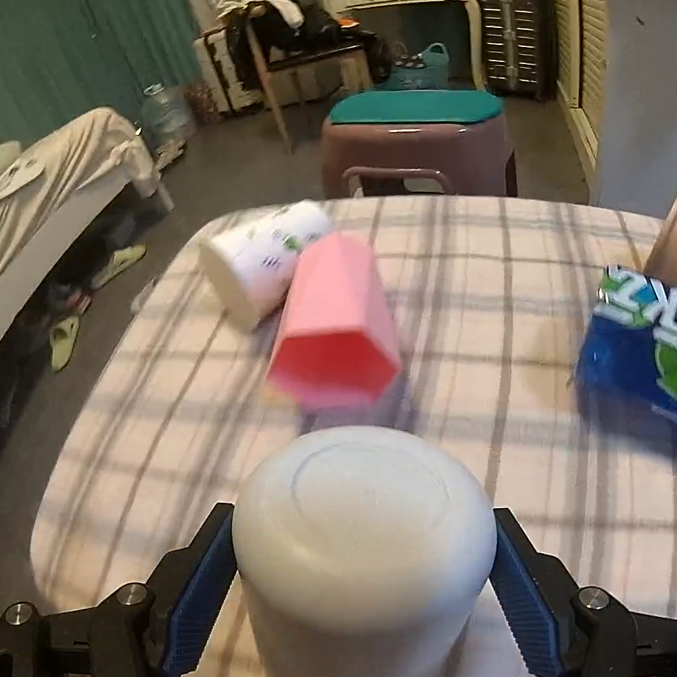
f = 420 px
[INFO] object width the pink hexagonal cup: 61 millimetres
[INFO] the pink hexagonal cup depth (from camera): 189 millimetres
